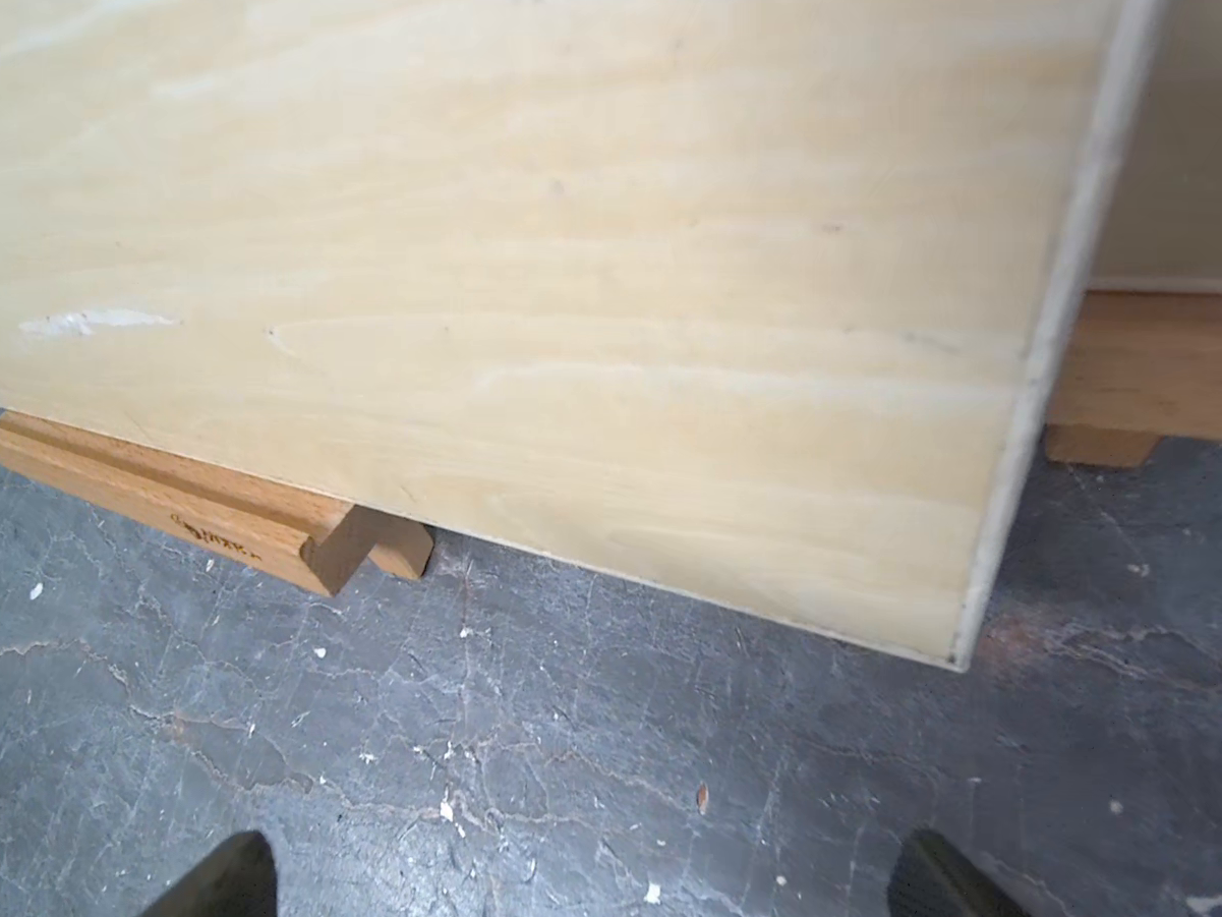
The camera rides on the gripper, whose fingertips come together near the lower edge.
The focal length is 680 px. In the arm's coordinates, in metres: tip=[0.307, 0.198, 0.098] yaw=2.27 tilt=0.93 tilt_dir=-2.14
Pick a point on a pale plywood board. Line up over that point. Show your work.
Pale plywood board: at (573, 233)
Spot straight below the gripper: (727, 860)
Offset right in the image ≈ 0.012 m, after correcting for the viewing angle (in raw pixels, the point is left of the landing spot)
Offset up in the image ≈ 0.072 m
Image right, in the arm's axes = (cos(yaw), sin(yaw)) = (cos(2.27), sin(2.27)) = (-0.644, 0.765)
Image up, in the arm's axes = (-sin(yaw), cos(yaw)) = (-0.765, -0.644)
Move = offset right × image right + offset up × image up = 0.012 × (-0.644, 0.765) + 0.072 × (-0.765, -0.644) = (-0.063, -0.037) m
Target = tip + move = (0.307, 0.198) + (-0.063, -0.037) = (0.244, 0.161) m
Length of the move = √((-0.063)² + (-0.037)²) = 0.073 m
Lined up before moving (within 0.02 m)? 0.073 ≥ 0.02, so no
